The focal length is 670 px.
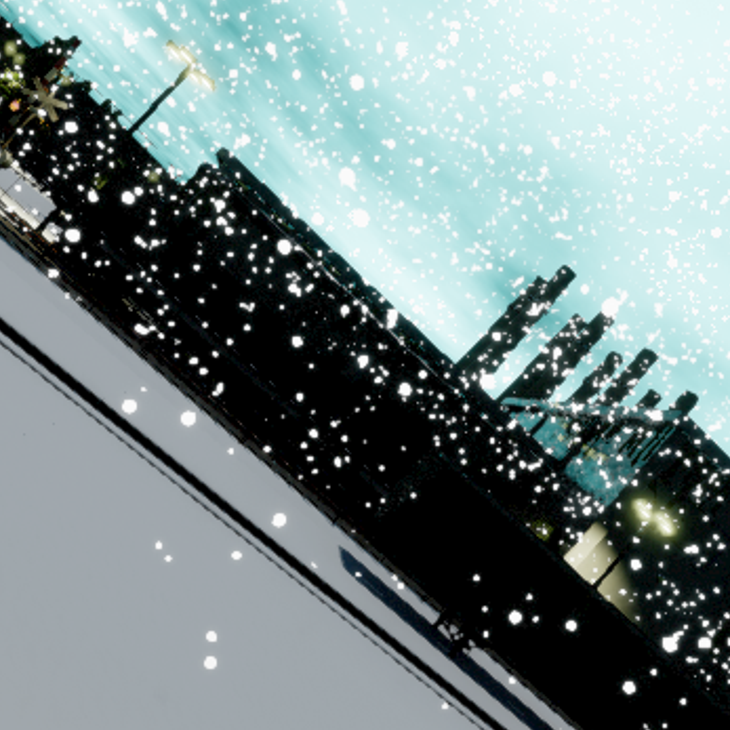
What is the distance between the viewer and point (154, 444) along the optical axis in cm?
1260

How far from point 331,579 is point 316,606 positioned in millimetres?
1607

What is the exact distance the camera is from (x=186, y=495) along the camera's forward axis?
40.0ft

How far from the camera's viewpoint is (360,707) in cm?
914

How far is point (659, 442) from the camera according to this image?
37232 millimetres

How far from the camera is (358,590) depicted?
1491 cm

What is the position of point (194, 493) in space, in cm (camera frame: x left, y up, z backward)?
(312, -245, -1238)

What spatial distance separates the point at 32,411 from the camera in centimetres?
997

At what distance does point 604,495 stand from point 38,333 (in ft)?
111

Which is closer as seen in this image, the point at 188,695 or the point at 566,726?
the point at 188,695

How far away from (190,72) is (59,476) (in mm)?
27162

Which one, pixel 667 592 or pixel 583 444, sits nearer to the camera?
pixel 667 592

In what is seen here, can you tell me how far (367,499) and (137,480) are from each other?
1777 centimetres

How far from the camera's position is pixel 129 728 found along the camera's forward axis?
499cm

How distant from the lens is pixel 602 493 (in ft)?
129

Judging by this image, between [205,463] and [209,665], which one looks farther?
[205,463]

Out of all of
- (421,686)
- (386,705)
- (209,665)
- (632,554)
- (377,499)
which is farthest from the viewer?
(632,554)

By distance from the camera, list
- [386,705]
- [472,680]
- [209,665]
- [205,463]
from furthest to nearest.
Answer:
[472,680] > [205,463] > [386,705] > [209,665]

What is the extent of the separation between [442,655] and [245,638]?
8.97m

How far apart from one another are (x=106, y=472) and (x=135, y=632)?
4.05 m

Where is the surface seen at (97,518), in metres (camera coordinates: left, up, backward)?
(3.25, -1.93, -8.23)

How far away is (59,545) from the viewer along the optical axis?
6867 mm

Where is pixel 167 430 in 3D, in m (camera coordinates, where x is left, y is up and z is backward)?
(4.19, -1.49, -14.50)
